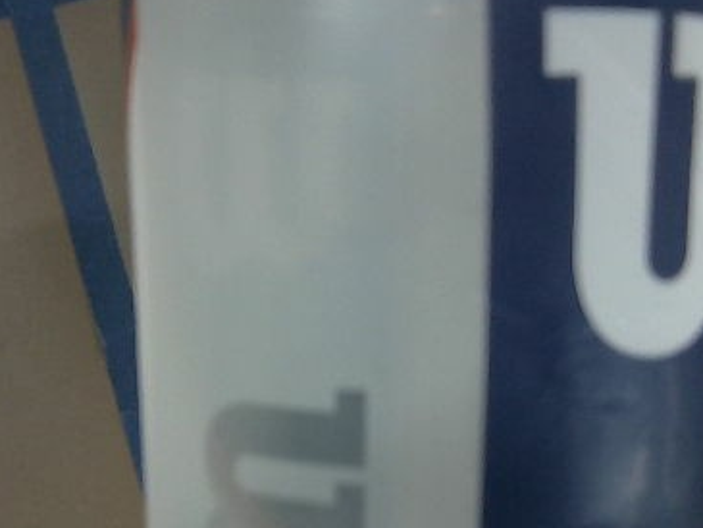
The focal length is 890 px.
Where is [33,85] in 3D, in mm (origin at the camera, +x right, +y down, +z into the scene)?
(-71, -40, 201)

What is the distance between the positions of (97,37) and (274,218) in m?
0.117

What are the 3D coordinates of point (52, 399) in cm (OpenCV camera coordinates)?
(-6.7, 3.0, 19.7)

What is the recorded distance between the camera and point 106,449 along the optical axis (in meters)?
0.197

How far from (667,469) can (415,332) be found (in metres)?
0.091

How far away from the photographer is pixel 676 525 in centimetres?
17.7

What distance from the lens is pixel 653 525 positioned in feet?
0.539

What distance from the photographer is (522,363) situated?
10.8 centimetres

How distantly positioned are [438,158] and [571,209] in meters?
0.018

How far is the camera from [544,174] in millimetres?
106

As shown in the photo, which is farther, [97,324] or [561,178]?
[97,324]

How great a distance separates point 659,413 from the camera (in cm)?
16.4

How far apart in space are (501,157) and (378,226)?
0.053 feet

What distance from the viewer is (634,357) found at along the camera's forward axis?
0.406ft

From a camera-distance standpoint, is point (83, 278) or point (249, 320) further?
point (83, 278)

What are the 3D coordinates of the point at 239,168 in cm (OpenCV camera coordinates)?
(-1.3, -1.1, 10.8)

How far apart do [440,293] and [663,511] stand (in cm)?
9.5

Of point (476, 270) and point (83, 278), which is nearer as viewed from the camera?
point (476, 270)

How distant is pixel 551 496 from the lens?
11.2 cm

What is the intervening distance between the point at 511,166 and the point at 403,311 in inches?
0.82

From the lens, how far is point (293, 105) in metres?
0.106
